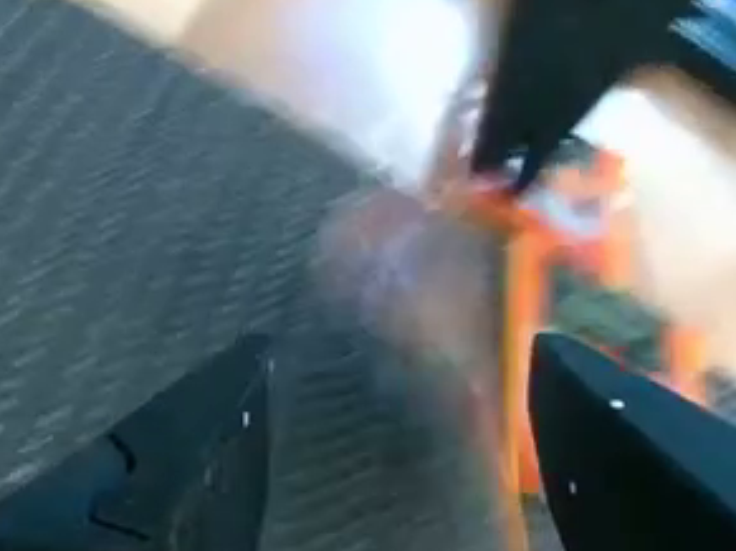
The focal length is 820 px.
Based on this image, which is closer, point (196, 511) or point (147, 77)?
point (196, 511)

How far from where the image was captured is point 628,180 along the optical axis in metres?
0.29

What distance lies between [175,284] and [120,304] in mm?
13

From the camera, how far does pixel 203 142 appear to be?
0.19m

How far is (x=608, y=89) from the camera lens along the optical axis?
9.5cm

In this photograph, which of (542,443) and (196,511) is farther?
(542,443)

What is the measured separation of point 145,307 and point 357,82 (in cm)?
11.1

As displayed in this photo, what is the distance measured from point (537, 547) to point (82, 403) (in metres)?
0.10

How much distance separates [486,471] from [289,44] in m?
0.13

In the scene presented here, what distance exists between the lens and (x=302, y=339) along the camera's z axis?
16.9cm

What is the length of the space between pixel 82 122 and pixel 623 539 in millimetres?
137

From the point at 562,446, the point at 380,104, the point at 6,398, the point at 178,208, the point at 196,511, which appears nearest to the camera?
the point at 196,511

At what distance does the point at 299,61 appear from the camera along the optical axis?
0.740ft

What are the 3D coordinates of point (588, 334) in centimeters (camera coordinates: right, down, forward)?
(5.4, 1.5, 21.1)

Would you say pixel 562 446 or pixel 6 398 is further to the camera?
pixel 6 398

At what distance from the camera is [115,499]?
6.2 centimetres

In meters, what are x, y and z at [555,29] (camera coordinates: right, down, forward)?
(0.021, -0.028, 0.094)

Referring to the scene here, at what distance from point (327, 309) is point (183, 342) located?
36 mm

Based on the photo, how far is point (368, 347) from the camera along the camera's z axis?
178 millimetres

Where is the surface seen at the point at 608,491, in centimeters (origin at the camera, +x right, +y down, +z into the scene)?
(2.2, 2.0, 8.0)

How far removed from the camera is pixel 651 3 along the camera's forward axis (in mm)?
92

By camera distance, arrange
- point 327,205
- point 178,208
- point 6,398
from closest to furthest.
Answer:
point 6,398 → point 178,208 → point 327,205

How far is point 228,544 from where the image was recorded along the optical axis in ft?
0.26
